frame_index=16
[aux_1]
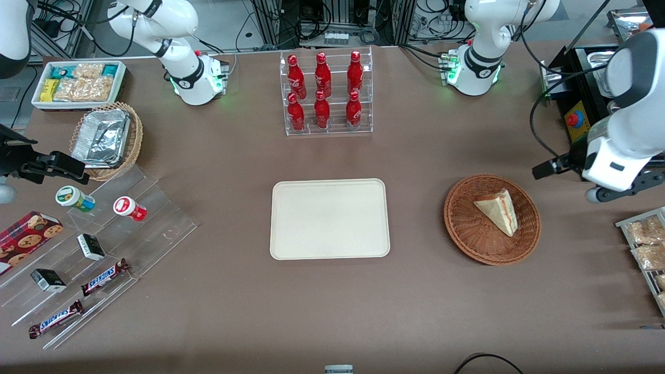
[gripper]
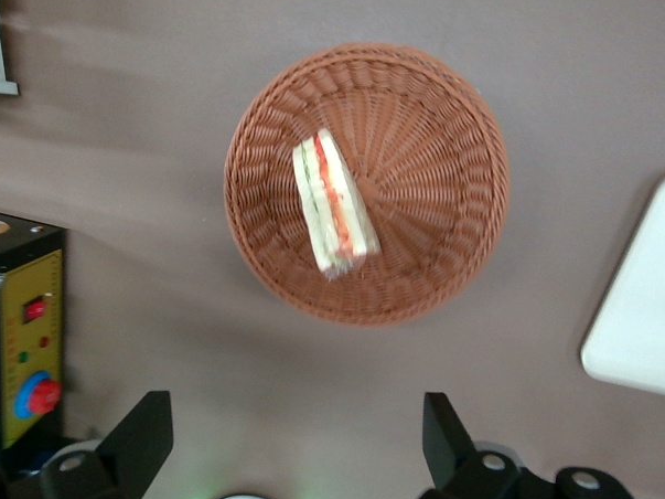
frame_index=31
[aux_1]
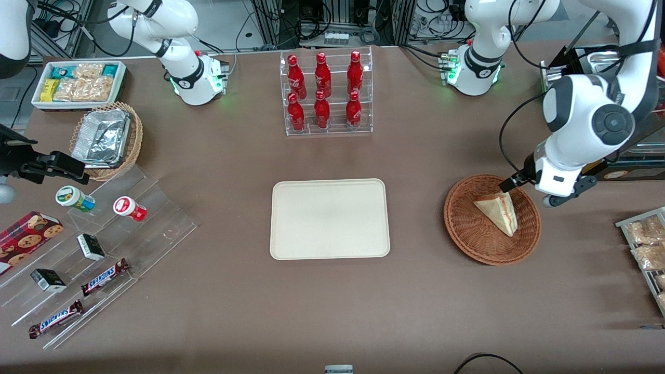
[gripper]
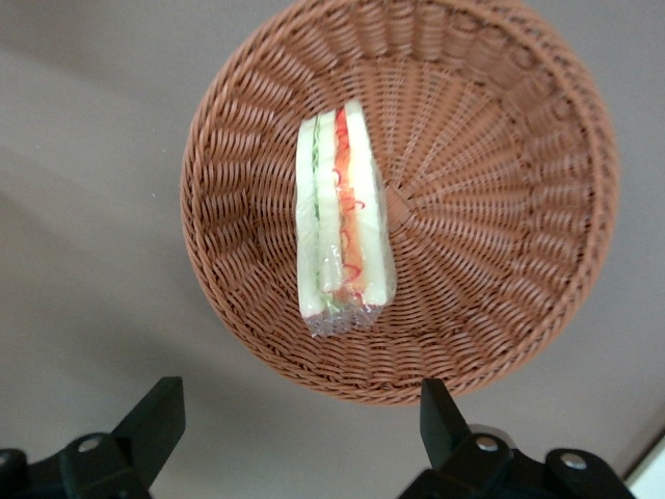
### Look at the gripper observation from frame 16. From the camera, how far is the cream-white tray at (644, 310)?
Somewhere near 51.7 cm.

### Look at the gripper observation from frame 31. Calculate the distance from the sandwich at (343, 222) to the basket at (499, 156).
Roughly 14.3 cm in a straight line.

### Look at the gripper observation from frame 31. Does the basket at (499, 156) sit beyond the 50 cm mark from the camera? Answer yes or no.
No.

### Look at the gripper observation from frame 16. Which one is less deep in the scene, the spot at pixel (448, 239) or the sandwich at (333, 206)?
The sandwich at (333, 206) is closest.

